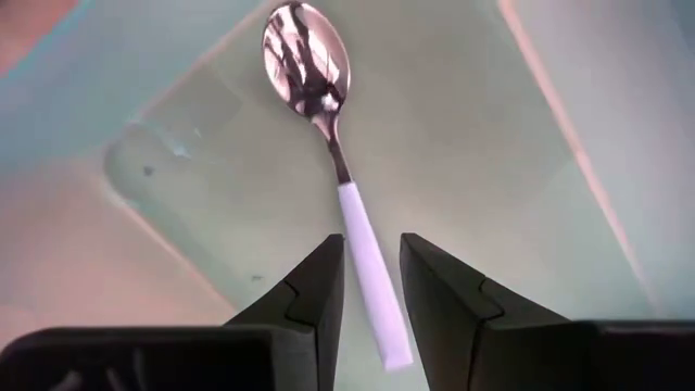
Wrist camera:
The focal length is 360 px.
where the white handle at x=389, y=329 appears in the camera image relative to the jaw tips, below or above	below
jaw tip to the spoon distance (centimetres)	7.1
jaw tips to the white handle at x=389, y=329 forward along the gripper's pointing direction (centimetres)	2.9
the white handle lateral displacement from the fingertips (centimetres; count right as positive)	0.8
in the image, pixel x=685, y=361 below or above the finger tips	below
